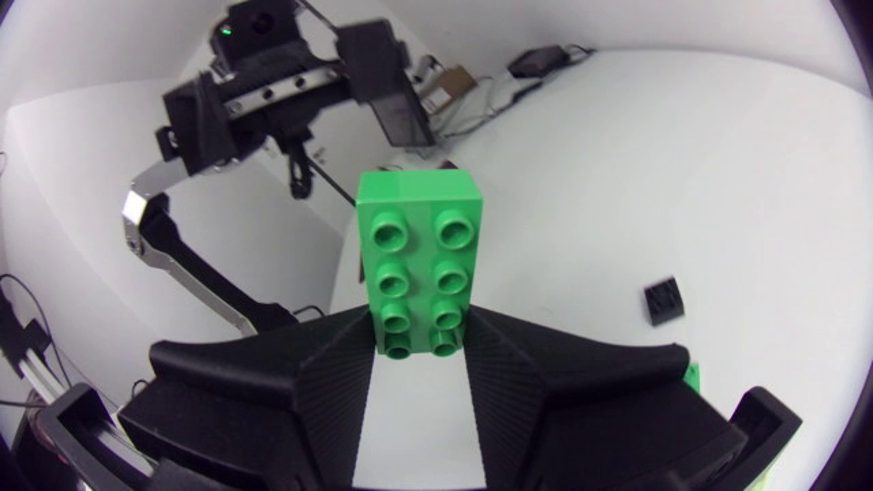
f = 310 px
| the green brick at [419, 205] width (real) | 3.1 cm |
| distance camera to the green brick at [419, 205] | 7.4 cm |
